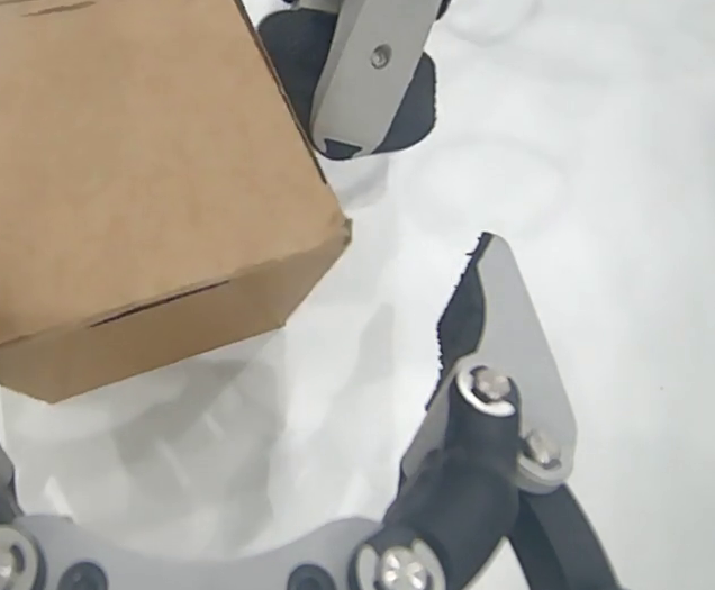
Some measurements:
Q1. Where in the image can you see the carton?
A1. (100, 172)

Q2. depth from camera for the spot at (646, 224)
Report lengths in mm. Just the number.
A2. 253

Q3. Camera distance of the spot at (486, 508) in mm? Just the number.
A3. 79

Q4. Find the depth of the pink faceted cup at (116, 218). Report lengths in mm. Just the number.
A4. pink faceted cup not found

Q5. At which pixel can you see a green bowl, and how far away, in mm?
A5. not in view

